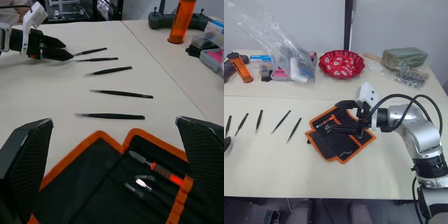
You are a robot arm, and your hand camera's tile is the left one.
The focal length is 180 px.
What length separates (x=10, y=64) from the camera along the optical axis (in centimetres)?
42.1

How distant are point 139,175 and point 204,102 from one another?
0.716 ft

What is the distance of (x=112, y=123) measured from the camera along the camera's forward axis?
1.029ft

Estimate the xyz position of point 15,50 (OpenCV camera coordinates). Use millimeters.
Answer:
(-218, -141, 403)

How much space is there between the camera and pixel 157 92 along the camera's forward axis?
15.08 inches

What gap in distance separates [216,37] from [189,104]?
0.27 m

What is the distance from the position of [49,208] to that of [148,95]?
266mm

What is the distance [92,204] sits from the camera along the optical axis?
210 millimetres

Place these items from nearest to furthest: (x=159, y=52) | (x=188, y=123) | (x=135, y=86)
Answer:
(x=188, y=123)
(x=135, y=86)
(x=159, y=52)

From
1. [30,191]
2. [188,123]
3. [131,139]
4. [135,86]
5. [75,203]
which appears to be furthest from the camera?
[135,86]

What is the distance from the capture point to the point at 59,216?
196mm

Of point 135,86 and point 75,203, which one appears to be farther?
point 135,86

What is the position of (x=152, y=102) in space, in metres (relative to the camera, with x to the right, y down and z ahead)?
(0.078, -0.019, 0.359)

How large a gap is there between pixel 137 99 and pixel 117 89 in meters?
0.05

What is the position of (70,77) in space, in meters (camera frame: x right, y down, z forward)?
(-0.092, -0.077, 0.401)

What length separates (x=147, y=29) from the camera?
64.7 centimetres

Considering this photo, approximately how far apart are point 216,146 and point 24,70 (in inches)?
16.64

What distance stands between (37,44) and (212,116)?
384mm

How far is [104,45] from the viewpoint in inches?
20.65

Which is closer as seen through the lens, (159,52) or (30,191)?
(30,191)

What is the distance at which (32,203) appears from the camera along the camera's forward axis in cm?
7.1

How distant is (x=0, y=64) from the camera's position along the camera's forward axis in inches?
16.44
